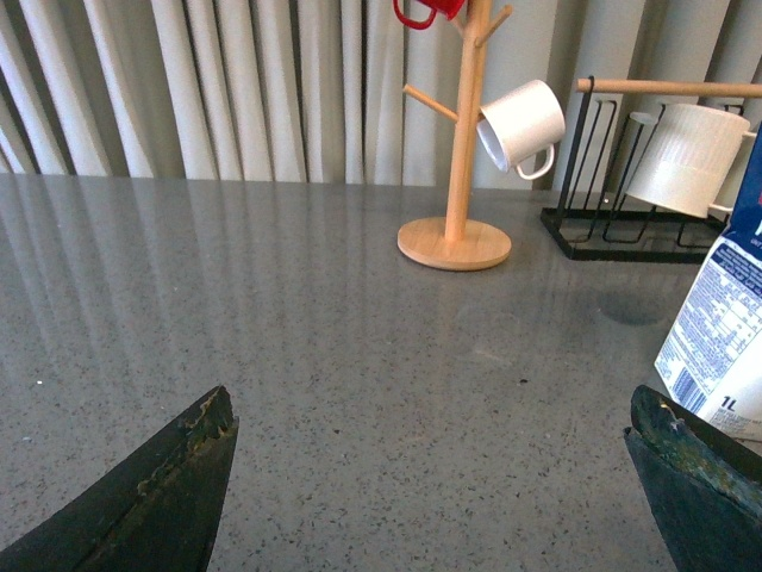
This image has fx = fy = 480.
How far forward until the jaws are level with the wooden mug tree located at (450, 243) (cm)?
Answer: 40.2
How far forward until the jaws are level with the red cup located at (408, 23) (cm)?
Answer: 42.4
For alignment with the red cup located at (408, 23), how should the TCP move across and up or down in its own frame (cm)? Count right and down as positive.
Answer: 1.8, -6.7
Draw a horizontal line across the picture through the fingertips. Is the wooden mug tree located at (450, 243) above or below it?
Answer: above
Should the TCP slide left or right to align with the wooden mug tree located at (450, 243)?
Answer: right
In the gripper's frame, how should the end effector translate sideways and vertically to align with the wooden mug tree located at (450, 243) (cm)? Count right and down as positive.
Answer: 6.8, 14.4
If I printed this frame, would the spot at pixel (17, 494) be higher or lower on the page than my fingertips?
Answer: lower
